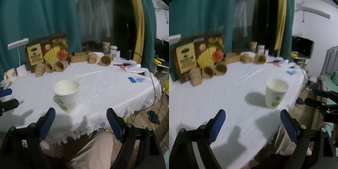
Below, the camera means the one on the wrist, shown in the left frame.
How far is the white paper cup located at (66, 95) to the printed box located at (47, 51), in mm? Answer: My estimate is 506 mm.
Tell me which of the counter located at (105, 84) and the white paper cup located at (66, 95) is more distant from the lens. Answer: The more distant is the counter.
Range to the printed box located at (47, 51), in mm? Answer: Looks like 536 mm.
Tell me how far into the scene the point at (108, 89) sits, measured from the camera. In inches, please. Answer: It's about 13.2 in away.
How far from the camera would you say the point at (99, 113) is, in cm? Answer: It's roughly 24.4 cm from the lens.
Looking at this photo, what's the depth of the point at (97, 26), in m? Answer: About 0.836 m.
